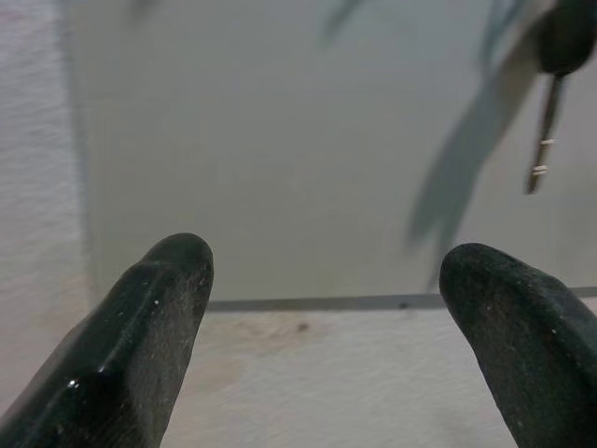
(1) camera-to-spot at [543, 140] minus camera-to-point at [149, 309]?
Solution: 105 mm.
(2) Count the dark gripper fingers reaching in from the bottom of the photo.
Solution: two
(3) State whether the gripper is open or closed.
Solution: open
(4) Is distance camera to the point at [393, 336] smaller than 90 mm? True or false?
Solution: False.
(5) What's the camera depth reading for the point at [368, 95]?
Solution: 150 mm.
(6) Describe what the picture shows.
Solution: A robot's or hand-held gripper's dark fingers are in front of a pale grey panel on a light textured wall, with a blurry dark object with a thin metal-tipped end hanging at the upper right.
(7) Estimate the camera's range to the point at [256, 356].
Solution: 193 mm.
